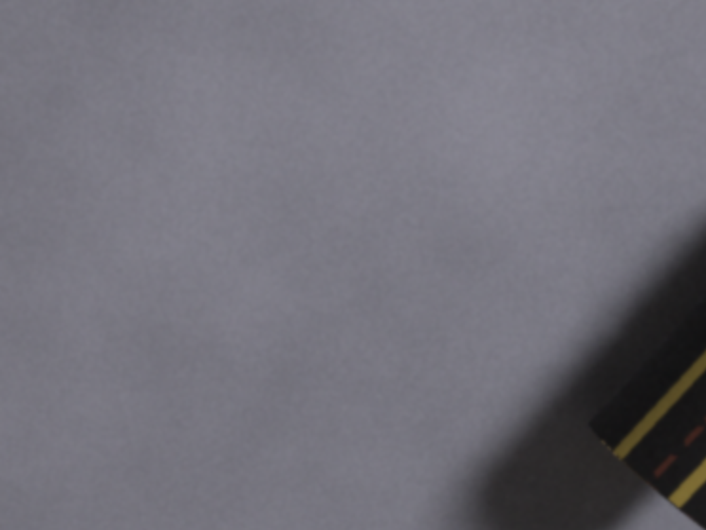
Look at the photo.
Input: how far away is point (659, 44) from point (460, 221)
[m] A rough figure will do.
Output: 0.04 m
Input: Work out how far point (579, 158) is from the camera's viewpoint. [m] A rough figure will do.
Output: 0.12 m
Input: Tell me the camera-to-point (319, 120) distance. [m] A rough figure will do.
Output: 0.11 m
